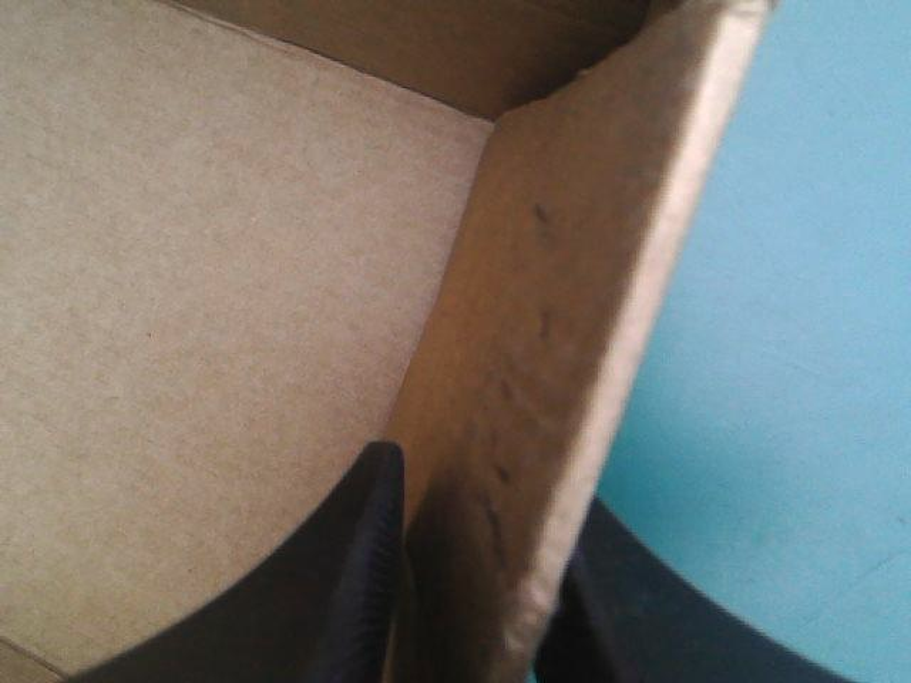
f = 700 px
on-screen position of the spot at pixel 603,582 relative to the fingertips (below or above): below
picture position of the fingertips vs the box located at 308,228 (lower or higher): lower
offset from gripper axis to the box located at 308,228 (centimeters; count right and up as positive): [-3.8, 3.0]
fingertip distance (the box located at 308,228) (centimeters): 8.3
